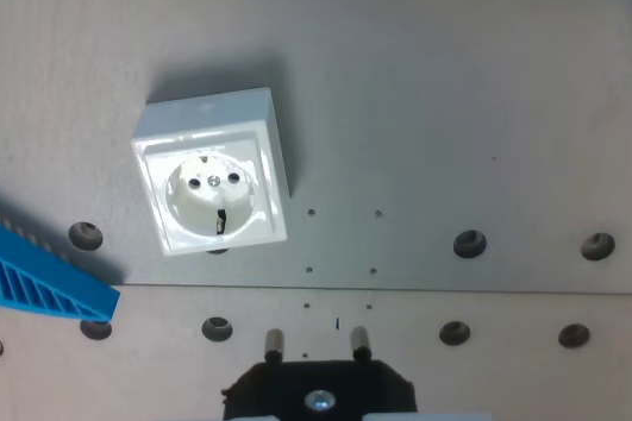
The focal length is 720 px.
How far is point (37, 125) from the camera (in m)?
0.366
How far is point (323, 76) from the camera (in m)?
0.352
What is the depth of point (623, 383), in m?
0.452
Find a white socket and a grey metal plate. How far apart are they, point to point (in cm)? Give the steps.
White socket: pixel (207, 150), depth ≈ 31.7 cm
Grey metal plate: pixel (461, 89), depth ≈ 35.6 cm
Offset across the image ≈ 12.5 cm
Depth offset = 35.6 - 31.7 = 3.9 cm
Total distance = sqrt(offset across the image^2 + depth offset^2) = sqrt(12.5^2 + 3.9^2) = 13.1 cm
